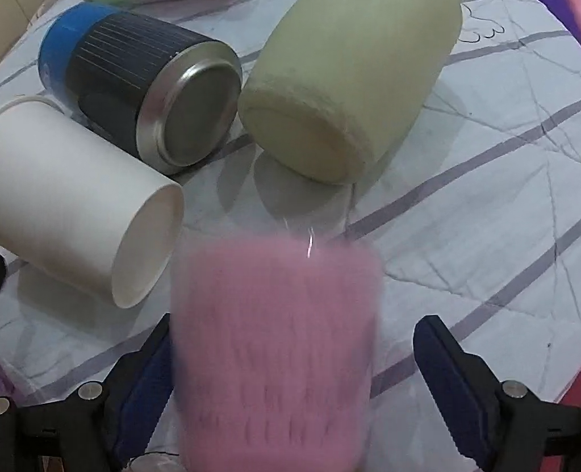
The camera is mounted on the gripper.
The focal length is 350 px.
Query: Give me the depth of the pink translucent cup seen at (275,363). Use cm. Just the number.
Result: 8.3
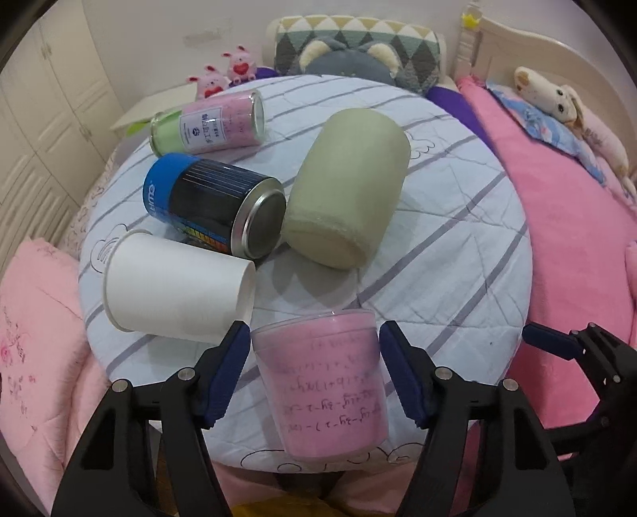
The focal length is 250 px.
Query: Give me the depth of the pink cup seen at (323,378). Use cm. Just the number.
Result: 9.1
